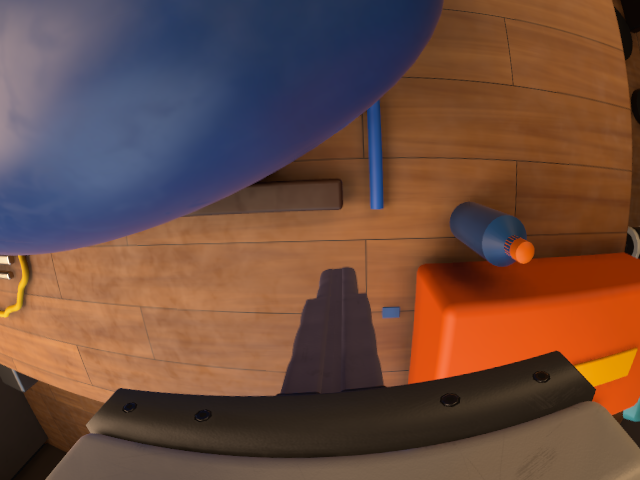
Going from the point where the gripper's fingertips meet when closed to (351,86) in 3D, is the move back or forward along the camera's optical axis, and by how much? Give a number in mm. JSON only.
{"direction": "back", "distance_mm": 33}

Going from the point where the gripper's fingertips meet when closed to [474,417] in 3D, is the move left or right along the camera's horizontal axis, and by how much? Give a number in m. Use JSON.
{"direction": "right", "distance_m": 0.019}

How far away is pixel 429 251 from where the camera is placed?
1.303 feet

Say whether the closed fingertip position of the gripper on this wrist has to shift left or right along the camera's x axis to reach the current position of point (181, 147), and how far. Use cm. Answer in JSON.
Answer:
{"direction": "left", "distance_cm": 8.8}

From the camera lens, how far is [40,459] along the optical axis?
1.582 metres

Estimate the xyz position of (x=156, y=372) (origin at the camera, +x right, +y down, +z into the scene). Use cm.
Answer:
(-28.4, 23.0, 48.3)

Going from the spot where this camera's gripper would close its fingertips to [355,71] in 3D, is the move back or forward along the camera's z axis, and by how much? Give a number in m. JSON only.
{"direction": "back", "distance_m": 0.043}

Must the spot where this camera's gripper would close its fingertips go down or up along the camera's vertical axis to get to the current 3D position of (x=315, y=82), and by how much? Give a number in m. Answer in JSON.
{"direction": "up", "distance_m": 0.112}

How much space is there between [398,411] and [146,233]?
450 millimetres

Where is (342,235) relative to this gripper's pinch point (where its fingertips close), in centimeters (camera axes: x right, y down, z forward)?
(1.5, -3.5, 19.5)

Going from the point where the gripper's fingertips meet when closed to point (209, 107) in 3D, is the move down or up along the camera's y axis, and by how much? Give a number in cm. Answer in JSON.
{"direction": "up", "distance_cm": 9.4}

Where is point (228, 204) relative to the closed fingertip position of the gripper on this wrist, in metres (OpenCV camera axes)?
(-0.119, -0.071, 0.161)

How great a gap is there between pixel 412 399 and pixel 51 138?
0.626 ft

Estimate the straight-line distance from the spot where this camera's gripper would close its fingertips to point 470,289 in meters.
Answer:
0.169

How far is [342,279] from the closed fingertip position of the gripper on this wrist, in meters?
0.026

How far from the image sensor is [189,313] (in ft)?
1.464

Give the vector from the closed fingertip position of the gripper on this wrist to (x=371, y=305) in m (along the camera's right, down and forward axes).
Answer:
(0.055, 0.057, 0.214)

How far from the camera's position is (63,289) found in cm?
46.4

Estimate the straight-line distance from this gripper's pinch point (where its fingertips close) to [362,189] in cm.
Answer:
20.5

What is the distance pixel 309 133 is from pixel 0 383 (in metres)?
2.959
